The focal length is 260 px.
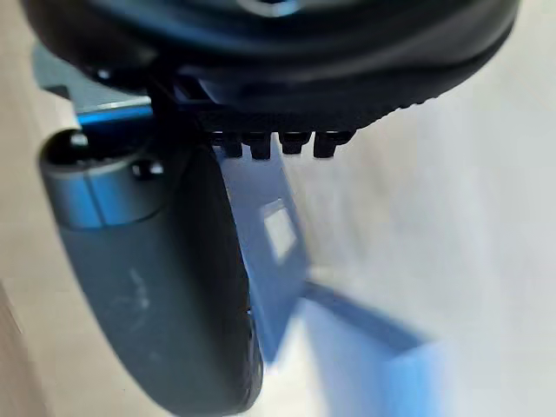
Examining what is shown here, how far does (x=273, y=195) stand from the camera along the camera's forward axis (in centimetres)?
21.2

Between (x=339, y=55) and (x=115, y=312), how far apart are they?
0.241 ft

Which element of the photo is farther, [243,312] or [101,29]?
[243,312]

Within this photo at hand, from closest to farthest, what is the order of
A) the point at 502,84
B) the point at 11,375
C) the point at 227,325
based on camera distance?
the point at 227,325 < the point at 502,84 < the point at 11,375

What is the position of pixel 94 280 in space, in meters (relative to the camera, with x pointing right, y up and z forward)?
(-0.042, -0.015, 0.058)

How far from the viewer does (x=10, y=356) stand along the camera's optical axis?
0.924 feet

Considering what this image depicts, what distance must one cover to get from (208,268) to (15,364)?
0.388 m

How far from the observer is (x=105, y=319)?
0.064 meters

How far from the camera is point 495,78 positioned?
0.161 m

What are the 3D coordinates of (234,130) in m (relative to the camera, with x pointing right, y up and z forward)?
(-0.014, 0.024, 0.078)

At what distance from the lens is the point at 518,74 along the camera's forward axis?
15.5 cm

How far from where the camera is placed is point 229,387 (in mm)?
87

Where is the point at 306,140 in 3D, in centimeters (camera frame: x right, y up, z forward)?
(0.9, 2.9, 10.7)

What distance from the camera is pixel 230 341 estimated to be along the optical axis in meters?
0.083

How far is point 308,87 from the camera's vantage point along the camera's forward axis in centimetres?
5.2

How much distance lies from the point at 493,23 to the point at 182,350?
3.96 inches

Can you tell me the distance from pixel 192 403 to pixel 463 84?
22.1 centimetres

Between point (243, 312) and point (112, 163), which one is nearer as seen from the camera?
point (112, 163)

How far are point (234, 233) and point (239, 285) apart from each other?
18 mm

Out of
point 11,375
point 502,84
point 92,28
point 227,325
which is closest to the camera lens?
point 92,28

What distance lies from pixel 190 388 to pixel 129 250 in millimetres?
53

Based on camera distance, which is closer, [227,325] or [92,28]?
[92,28]

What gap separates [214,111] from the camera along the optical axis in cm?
6.2
